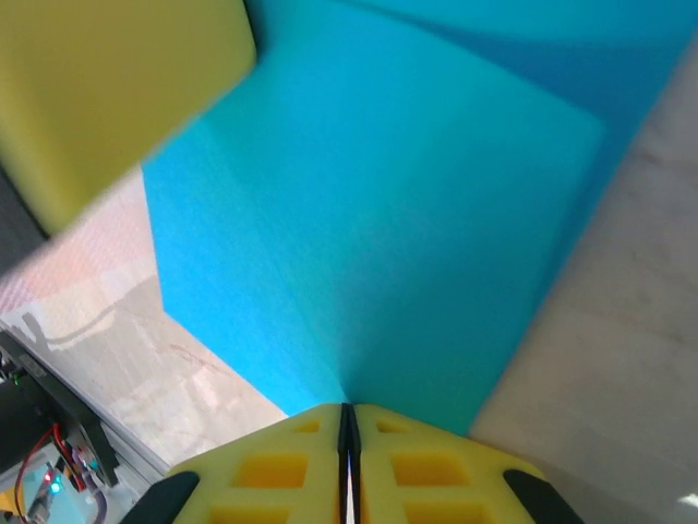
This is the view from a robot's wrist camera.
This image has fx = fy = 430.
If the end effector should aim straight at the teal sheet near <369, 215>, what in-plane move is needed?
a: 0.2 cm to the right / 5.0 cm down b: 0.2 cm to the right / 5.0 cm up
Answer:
b
